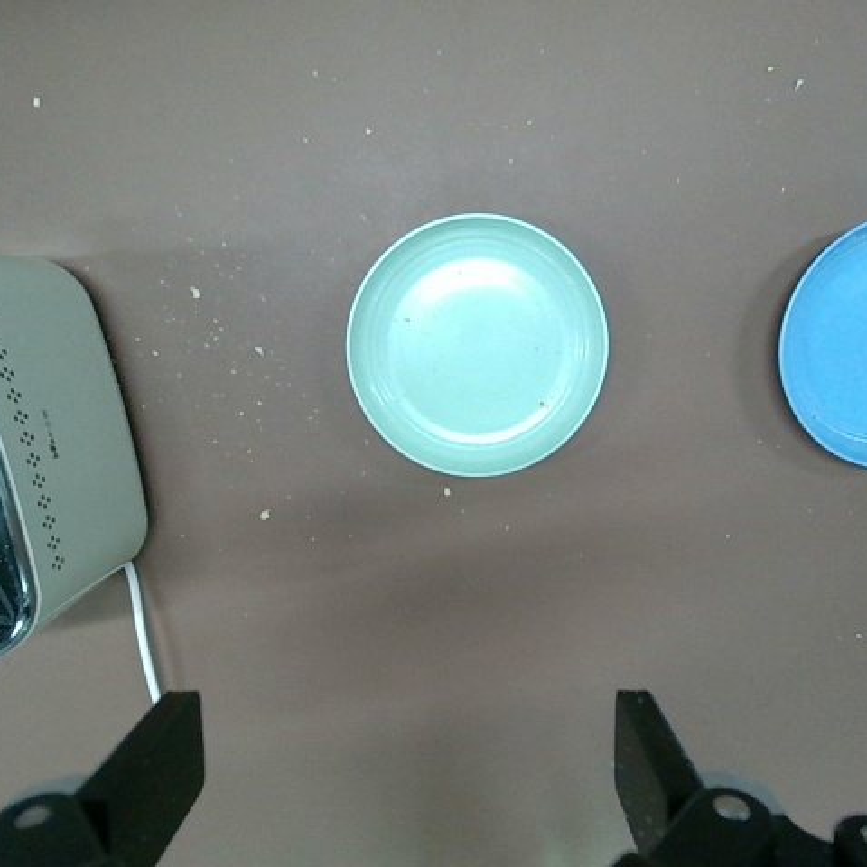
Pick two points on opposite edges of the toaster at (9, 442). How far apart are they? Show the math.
Real size: about 24.9 cm
Edges: (9, 257), (9, 649)
Size in the image = 649 - 257 = 392 px
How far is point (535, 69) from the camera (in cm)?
51.7
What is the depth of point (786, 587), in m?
0.59
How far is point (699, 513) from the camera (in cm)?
57.6
